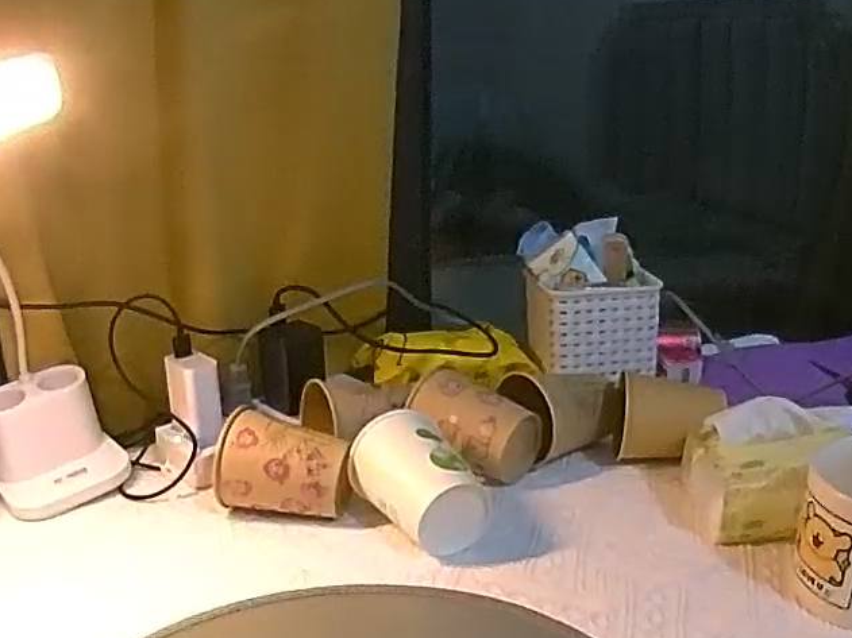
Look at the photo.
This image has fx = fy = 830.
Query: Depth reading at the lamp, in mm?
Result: 573 millimeters
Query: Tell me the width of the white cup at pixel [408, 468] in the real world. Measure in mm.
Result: 59 millimeters
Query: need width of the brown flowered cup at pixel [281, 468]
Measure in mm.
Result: 60 millimeters
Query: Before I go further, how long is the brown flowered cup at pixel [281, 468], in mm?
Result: 87 millimeters
